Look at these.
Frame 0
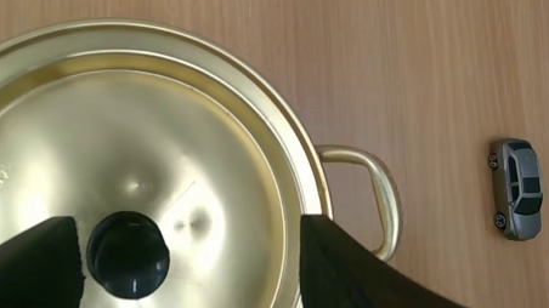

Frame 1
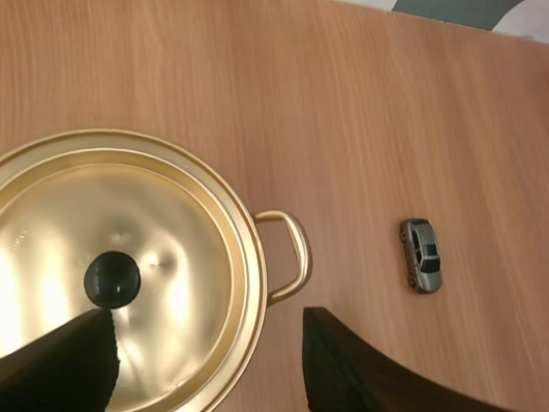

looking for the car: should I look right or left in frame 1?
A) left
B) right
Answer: B) right
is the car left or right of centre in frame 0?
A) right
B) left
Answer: A) right
